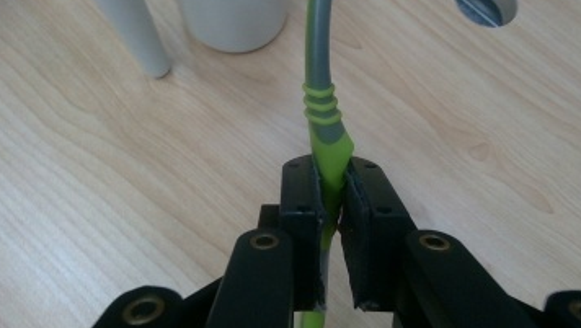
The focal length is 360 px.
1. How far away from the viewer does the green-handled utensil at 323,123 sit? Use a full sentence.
The camera sees the green-handled utensil at 323,123 at a depth of 9.2 cm.
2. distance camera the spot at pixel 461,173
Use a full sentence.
The camera sees the spot at pixel 461,173 at a depth of 22.4 cm.
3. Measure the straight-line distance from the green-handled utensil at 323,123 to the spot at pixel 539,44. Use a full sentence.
The spot at pixel 539,44 lies at a distance from the green-handled utensil at 323,123 of about 25.3 cm.
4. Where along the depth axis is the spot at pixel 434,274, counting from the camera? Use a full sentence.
The camera sees the spot at pixel 434,274 at a depth of 6.2 cm.
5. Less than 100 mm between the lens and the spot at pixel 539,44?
no
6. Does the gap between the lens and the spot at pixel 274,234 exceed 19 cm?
no
